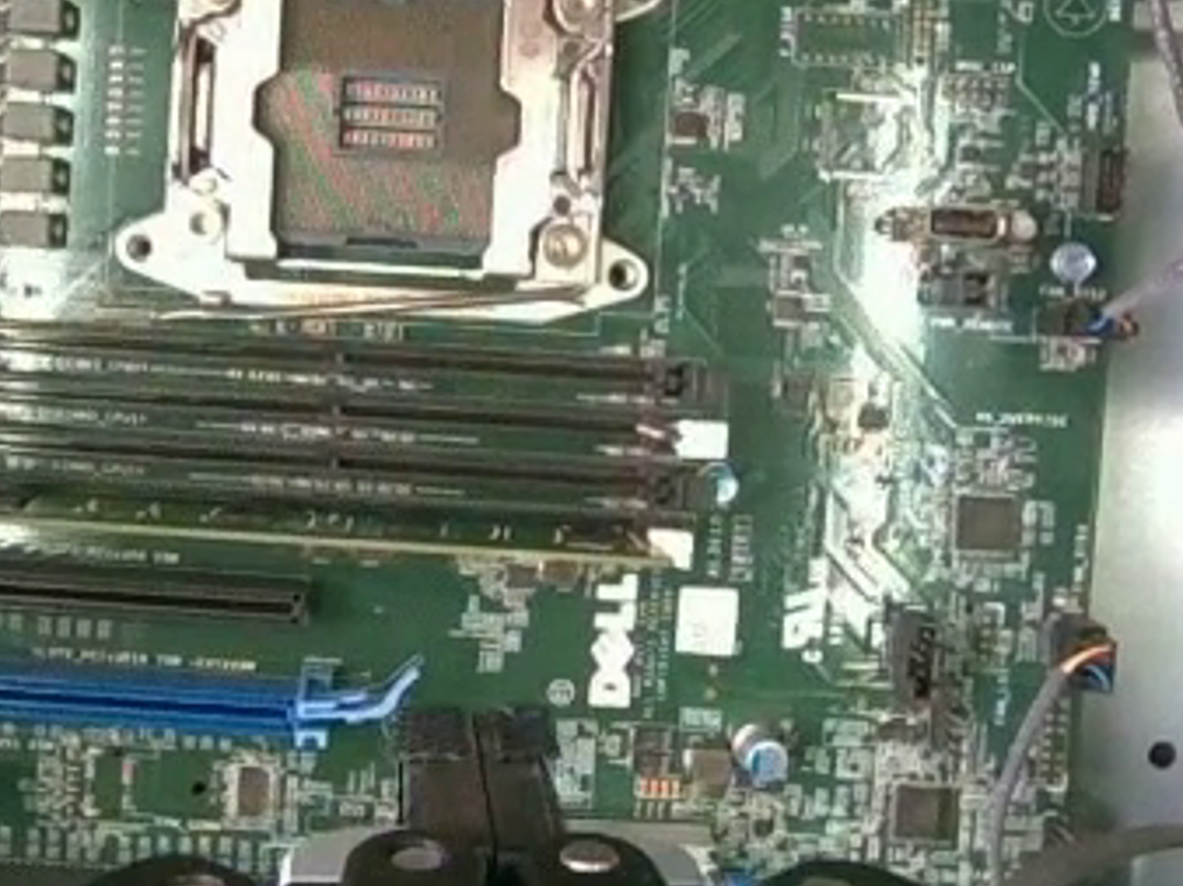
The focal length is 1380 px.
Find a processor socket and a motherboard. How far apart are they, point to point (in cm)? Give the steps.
Processor socket: pixel (390, 92), depth ≈ 26.7 cm
Motherboard: pixel (344, 232), depth ≈ 26.7 cm
Difference across the image ≈ 2.8 cm
Depth difference = 26.7 − 26.7 = 0.0 cm
Distance = √(difference across the image² + depth difference²) = √(2.8² + 0.0²) = 2.8 cm
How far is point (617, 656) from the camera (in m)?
0.271
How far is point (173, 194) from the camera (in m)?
0.268
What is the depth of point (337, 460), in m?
0.269
